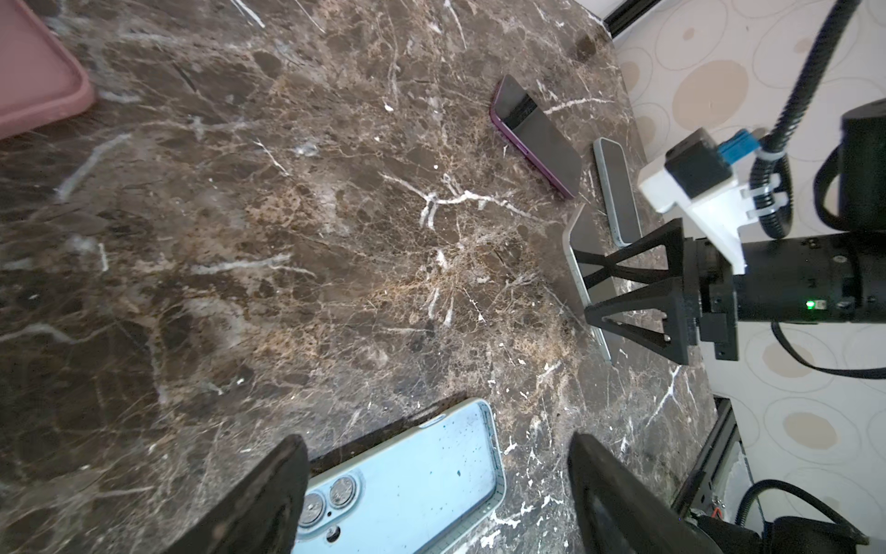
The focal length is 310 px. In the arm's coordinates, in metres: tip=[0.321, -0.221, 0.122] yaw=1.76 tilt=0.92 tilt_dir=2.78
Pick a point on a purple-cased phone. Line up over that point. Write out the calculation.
Purple-cased phone: at (532, 134)
Where the gripper would land: (327, 417)
Gap right in the picture ≈ 0.197 m
Gap up in the picture ≈ 0.262 m
Picture right, in the arm's axes = (cos(yaw), sin(yaw)) = (cos(1.76), sin(1.76)) = (-0.188, 0.982)
Picture up, in the arm's axes = (-sin(yaw), cos(yaw)) = (-0.982, -0.188)
Move = gap right × picture right + gap up × picture up = 0.197 × (-0.188, 0.982) + 0.262 × (-0.982, -0.188) = (-0.294, 0.144) m
New position = tip + move = (0.321, -0.221) + (-0.294, 0.144) = (0.027, -0.077) m
Length of the move = √((-0.294)² + 0.144²) = 0.327 m
Lined up to begin with (within 0.02 m)? 0.327 ≥ 0.02, so no
